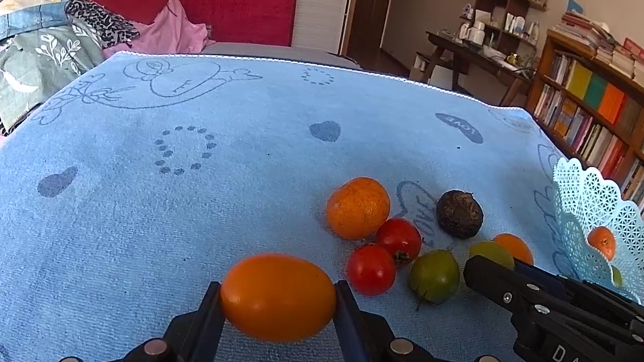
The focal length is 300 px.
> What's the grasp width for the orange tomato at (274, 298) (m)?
about 0.042 metres
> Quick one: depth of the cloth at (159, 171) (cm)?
about 20.6 centimetres
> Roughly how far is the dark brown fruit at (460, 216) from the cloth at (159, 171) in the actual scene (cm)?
about 21.9 centimetres
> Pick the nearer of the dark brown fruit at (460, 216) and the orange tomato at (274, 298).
the orange tomato
